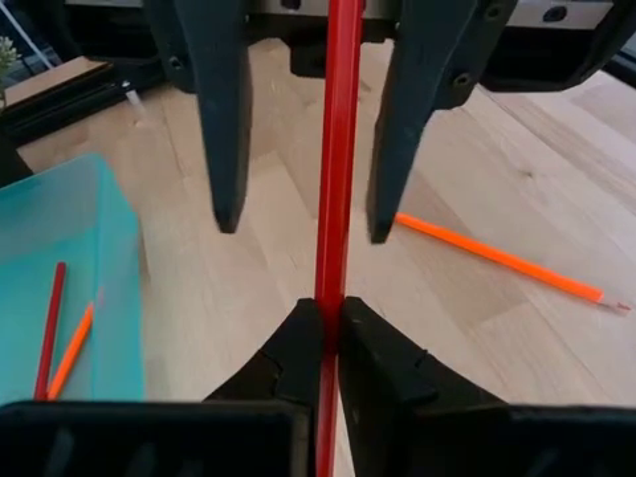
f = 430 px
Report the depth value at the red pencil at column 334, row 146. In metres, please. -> The depth is 0.094 m.
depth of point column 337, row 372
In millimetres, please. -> It's 96 mm away.
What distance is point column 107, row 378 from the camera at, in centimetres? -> 23.7 cm or so.
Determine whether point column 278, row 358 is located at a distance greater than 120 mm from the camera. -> no
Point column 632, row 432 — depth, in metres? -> I'd say 0.036 m.
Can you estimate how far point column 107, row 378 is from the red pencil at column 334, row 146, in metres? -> roughly 0.214 m
